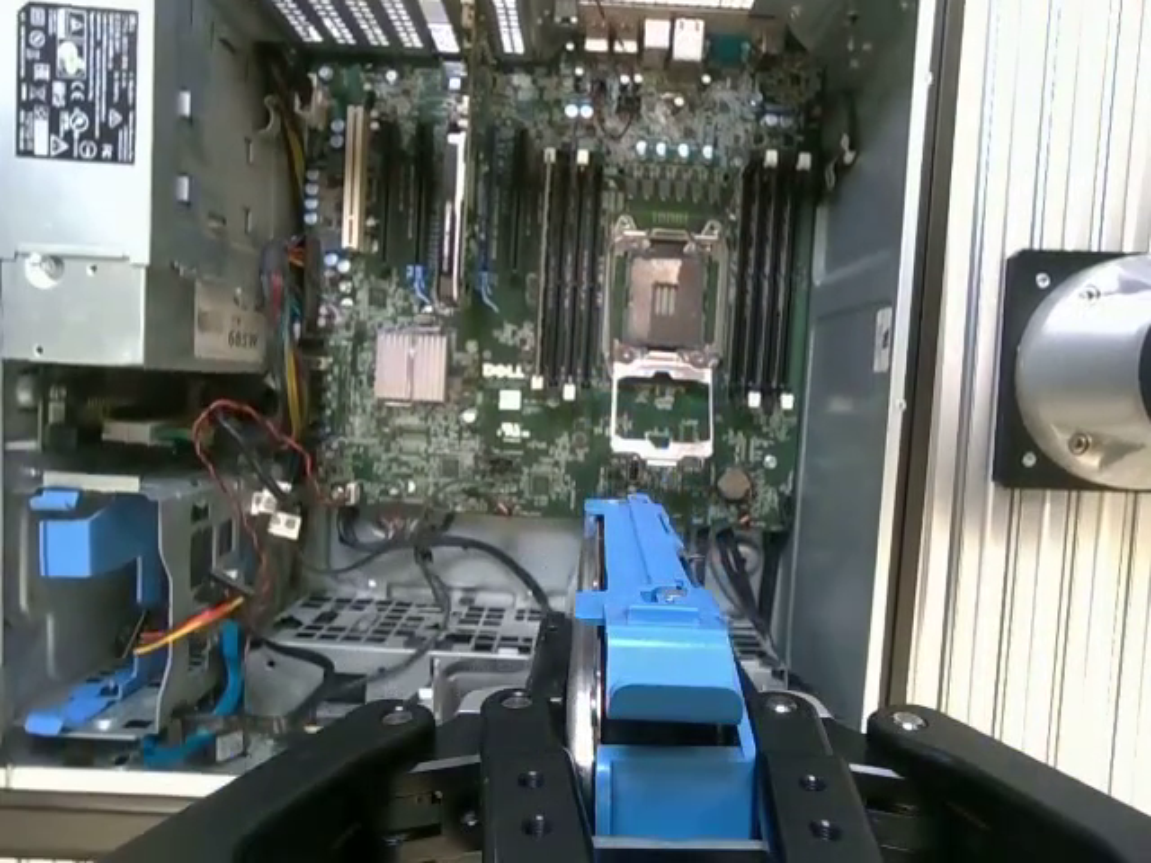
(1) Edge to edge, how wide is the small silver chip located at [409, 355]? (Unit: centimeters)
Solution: 4
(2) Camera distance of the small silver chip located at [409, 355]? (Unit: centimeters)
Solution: 44
